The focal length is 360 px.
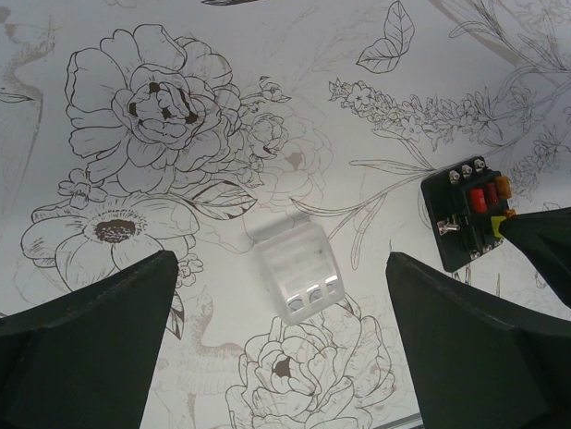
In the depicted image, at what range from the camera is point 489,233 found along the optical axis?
303 millimetres

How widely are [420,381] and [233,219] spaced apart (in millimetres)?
164

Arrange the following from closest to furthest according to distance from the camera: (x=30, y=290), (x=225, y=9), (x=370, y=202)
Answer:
(x=30, y=290) < (x=225, y=9) < (x=370, y=202)

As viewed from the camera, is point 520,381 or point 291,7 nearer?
point 520,381

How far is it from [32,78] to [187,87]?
0.281 feet

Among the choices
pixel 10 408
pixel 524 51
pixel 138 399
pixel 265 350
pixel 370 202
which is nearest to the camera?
pixel 10 408

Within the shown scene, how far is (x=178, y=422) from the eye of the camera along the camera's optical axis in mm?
243

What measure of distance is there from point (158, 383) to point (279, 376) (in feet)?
0.280

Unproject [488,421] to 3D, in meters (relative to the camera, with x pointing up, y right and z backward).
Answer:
(-0.045, 0.044, -0.078)

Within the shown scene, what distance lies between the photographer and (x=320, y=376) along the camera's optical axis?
278 millimetres

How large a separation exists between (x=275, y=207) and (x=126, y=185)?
0.099 meters

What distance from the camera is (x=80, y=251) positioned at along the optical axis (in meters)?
0.217

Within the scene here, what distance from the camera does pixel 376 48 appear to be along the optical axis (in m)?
0.280

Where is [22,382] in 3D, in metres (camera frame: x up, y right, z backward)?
(-0.030, -0.046, -0.063)

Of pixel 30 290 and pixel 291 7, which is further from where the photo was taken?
pixel 291 7

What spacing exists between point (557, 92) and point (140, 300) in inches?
16.61

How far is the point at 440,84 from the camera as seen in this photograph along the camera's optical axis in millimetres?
303

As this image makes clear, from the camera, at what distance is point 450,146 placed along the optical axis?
1.017 feet

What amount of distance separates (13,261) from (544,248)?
347 mm

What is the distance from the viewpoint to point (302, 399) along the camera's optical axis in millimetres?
274

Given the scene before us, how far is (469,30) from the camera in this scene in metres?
0.311

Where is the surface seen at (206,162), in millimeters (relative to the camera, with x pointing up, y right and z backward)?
(35, -52, -240)

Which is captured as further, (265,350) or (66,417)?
(265,350)
